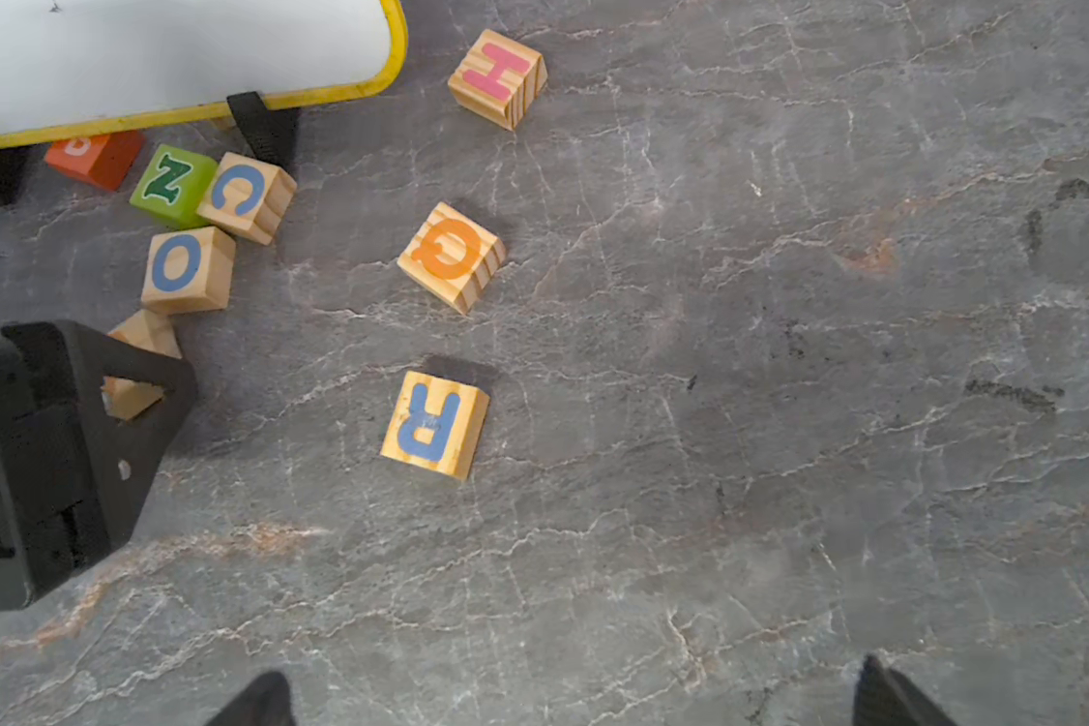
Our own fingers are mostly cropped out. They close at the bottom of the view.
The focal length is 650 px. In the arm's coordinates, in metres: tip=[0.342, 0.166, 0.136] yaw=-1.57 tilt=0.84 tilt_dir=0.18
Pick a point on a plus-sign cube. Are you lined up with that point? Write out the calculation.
Plus-sign cube: pixel (499, 76)
Spot straight below the gripper: (647, 653)
Gap right in the image ≈ -0.053 m
Gap up in the image ≈ 0.204 m
Image right, in the arm's axes = (cos(yaw), sin(yaw)) = (cos(-1.57), sin(-1.57)) = (0.001, -1.000)
Image up, in the arm's axes = (-sin(yaw), cos(yaw)) = (1.000, 0.001)
Move = gap right × image right + gap up × image up = -0.053 × (0.001, -1.000) + 0.204 × (1.000, 0.001) = (0.204, 0.053) m
Target = tip + move = (0.342, 0.166) + (0.204, 0.053) = (0.546, 0.219) m
Length of the move = √(0.204² + 0.053²) = 0.211 m
Lined up (within 0.02 m)? 0.211 ≥ 0.02, so no
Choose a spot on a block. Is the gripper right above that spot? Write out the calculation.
Block: pixel (434, 432)
Spot straight below the gripper: (647, 653)
Gap right in the image ≈ -0.071 m
Gap up in the image ≈ 0.066 m
Image right, in the arm's axes = (cos(yaw), sin(yaw)) = (cos(-1.57), sin(-1.57)) = (0.001, -1.000)
Image up, in the arm's axes = (-sin(yaw), cos(yaw)) = (1.000, 0.001)
Move = gap right × image right + gap up × image up = -0.071 × (0.001, -1.000) + 0.066 × (1.000, 0.001) = (0.066, 0.071) m
Target = tip + move = (0.342, 0.166) + (0.066, 0.071) = (0.408, 0.237) m
Length of the move = √(0.066² + 0.071²) = 0.097 m
Lined up (within 0.02 m)? 0.097 ≥ 0.02, so no
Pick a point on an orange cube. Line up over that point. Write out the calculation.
Orange cube: pixel (99, 157)
Spot straight below the gripper: (647, 653)
Gap right in the image ≈ -0.240 m
Gap up in the image ≈ 0.188 m
Image right, in the arm's axes = (cos(yaw), sin(yaw)) = (cos(-1.57), sin(-1.57)) = (0.001, -1.000)
Image up, in the arm's axes = (-sin(yaw), cos(yaw)) = (1.000, 0.001)
Move = gap right × image right + gap up × image up = -0.240 × (0.001, -1.000) + 0.188 × (1.000, 0.001) = (0.188, 0.240) m
Target = tip + move = (0.342, 0.166) + (0.188, 0.240) = (0.530, 0.406) m
Length of the move = √(0.188² + 0.240²) = 0.305 m
Lined up already (within 0.02 m)? 0.305 ≥ 0.02, so no
